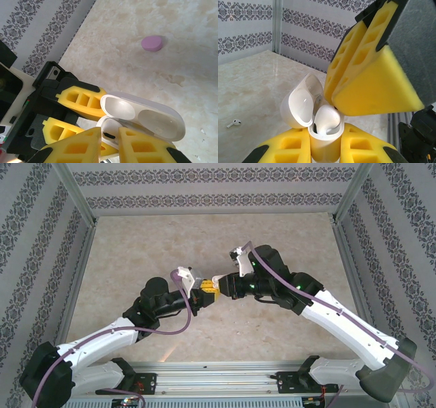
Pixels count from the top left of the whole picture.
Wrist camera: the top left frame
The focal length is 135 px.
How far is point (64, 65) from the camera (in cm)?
62.0
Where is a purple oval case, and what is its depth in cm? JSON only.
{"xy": [152, 44], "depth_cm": 38.2}
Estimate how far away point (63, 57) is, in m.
0.650
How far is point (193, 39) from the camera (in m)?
0.348
